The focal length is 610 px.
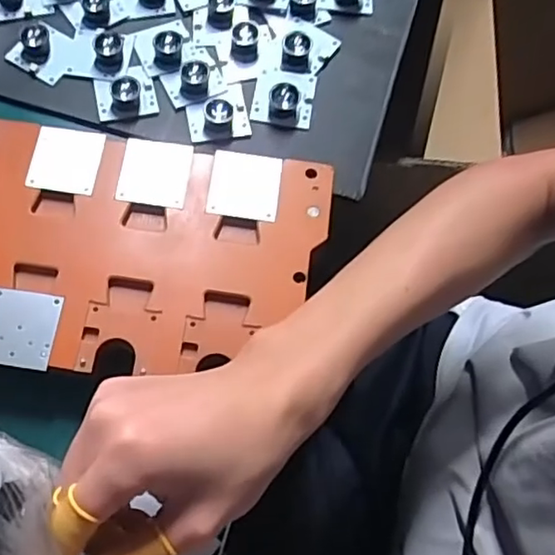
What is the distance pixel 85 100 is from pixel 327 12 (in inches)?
8.04

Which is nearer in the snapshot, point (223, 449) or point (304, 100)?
point (223, 449)

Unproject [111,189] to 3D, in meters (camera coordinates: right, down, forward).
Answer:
(-0.110, -0.058, 0.392)

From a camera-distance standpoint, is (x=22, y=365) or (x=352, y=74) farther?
(x=352, y=74)

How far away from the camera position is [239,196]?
0.402 m

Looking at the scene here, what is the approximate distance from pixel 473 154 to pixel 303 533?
54.9 cm

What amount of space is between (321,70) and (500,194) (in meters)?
0.177

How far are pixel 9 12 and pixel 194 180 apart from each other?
0.731 feet

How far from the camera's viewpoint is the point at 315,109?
0.469m

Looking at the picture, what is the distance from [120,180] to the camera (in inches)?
15.47

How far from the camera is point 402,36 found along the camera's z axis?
506 mm

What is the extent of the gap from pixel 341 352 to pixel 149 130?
0.780 feet

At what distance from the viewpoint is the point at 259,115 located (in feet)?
1.517

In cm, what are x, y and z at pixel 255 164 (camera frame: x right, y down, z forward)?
(-1.7, -7.5, 41.3)

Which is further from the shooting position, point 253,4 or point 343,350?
point 253,4

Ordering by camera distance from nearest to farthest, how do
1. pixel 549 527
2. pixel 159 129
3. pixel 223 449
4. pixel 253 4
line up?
pixel 223 449 < pixel 549 527 < pixel 159 129 < pixel 253 4

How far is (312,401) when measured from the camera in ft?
0.955

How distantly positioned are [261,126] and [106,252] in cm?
15.9

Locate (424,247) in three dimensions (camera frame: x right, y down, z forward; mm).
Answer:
(81, -16, 361)

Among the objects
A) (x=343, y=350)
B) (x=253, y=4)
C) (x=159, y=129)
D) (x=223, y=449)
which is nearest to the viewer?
(x=223, y=449)

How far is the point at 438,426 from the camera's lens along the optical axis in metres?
0.513

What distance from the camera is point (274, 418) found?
0.911ft

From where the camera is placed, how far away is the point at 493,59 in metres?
0.818
